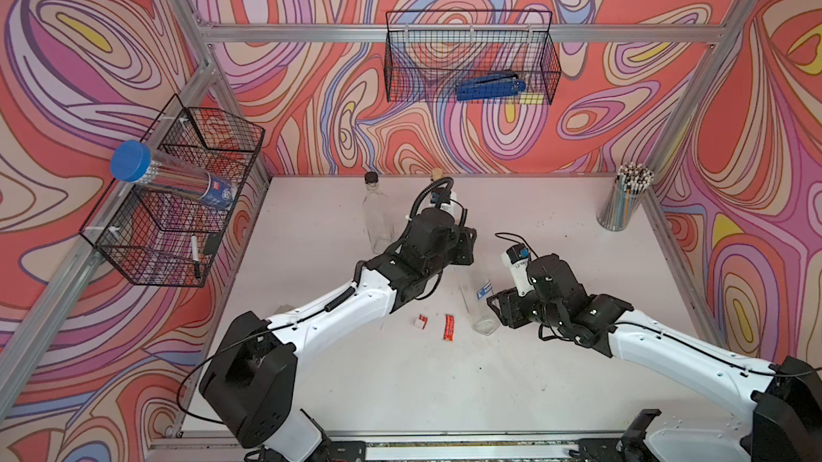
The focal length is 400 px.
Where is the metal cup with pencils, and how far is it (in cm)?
(633, 178), 96.8 cm
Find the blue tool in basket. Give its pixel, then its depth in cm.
(491, 86), 82.9 cm
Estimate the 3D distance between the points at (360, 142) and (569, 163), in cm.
64.0
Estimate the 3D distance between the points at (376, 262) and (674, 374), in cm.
42.9
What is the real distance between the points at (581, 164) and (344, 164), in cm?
73.5
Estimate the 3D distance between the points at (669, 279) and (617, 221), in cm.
18.7
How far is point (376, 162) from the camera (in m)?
1.222
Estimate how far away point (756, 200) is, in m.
0.838
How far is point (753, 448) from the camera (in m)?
0.443
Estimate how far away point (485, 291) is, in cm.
84.5
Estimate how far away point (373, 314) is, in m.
0.571
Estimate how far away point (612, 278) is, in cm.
100.9
